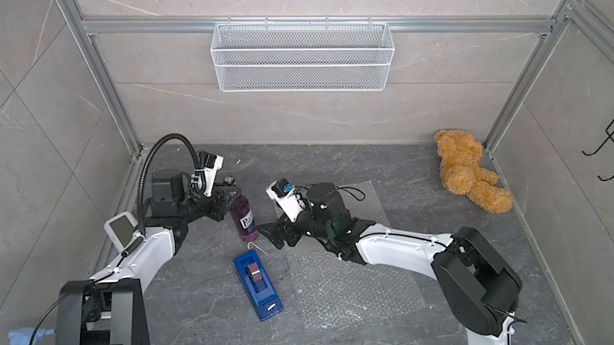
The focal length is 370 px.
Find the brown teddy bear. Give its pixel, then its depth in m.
(463, 176), 0.949 m
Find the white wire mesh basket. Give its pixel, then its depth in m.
(353, 67), 1.006 m
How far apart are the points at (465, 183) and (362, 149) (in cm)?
37.0
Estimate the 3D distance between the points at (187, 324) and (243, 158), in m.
0.529
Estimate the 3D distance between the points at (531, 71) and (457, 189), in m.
0.405
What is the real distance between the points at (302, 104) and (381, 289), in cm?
58.6
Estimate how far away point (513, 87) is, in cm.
109.9
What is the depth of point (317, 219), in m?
0.748
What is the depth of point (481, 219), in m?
1.056
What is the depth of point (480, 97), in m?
1.135
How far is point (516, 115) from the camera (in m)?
1.147
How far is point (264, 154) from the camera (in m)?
1.217
